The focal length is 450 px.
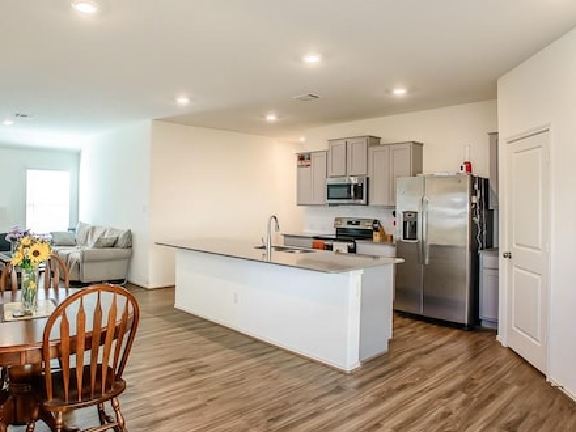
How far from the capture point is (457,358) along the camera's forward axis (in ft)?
13.9

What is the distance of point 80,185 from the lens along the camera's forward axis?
9.38 meters

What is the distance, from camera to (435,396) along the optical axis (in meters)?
3.40

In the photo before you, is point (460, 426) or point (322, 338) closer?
point (460, 426)

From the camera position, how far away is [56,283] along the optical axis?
313 centimetres

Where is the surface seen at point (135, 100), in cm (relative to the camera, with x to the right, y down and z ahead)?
(-197, -149, 555)

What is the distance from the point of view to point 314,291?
4013 millimetres

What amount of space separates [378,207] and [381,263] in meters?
2.67

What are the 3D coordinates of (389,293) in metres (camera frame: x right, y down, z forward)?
(0.95, 0.73, 4.35)

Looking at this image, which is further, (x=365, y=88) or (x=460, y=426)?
(x=365, y=88)

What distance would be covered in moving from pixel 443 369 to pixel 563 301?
1085mm

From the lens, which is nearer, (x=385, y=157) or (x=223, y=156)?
(x=385, y=157)

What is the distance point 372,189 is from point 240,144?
2.83 meters

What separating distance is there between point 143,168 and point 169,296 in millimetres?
2120

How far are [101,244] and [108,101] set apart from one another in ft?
8.38

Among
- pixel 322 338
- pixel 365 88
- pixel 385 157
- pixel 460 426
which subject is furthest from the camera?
pixel 385 157

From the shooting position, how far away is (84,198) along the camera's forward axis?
9.17 metres

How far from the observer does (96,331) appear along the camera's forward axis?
2.16 m

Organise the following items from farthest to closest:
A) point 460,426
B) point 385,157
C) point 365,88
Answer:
point 385,157 → point 365,88 → point 460,426

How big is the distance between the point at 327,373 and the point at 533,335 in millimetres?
1795

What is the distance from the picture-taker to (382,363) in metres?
4.04

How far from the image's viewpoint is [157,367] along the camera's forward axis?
3761 millimetres

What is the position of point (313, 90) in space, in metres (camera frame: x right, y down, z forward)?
(0.29, -1.45, 5.10)
